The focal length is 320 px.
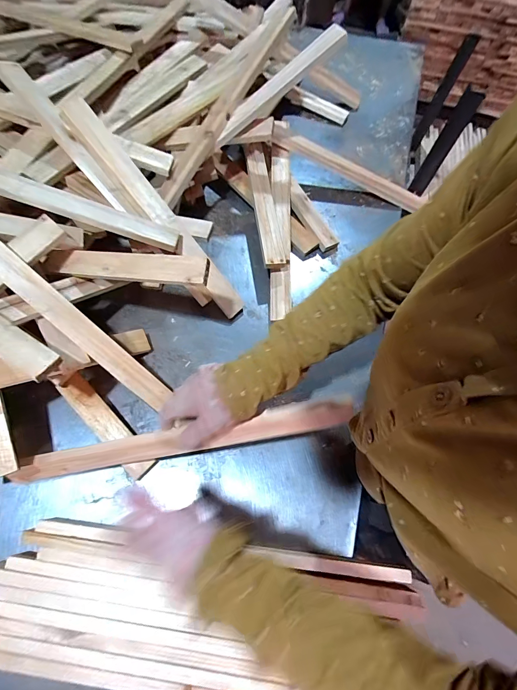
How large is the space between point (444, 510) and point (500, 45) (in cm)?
225.7

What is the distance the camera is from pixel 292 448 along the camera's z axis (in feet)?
1.653

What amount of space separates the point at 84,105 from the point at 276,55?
1.732 ft

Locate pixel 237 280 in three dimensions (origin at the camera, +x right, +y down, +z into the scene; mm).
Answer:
(-44, -128, 632)

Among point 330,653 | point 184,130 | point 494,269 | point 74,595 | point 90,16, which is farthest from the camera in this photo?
point 90,16

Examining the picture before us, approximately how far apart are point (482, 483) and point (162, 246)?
0.524 meters

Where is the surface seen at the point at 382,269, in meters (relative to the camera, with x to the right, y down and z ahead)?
(0.128, -0.077, 0.337)

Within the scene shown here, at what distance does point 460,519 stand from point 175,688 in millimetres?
390

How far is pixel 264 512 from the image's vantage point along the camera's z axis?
0.462m

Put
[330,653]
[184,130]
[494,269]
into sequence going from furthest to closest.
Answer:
1. [184,130]
2. [330,653]
3. [494,269]

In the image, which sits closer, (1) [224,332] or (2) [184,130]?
(1) [224,332]

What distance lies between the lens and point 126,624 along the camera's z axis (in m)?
0.363

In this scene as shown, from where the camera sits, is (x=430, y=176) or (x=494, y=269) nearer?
(x=494, y=269)

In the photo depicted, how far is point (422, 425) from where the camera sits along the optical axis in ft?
0.706

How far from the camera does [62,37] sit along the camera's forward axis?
0.749m

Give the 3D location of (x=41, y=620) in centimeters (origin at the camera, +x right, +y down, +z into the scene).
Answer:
(-26.1, 33.2, 35.5)

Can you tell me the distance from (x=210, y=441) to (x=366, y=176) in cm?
72.1

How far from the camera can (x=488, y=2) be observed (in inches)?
56.94

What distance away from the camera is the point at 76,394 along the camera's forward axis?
479 mm

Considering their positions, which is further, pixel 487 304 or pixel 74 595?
pixel 74 595

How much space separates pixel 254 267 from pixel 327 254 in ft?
0.514

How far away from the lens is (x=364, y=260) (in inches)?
14.33

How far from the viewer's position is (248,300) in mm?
606
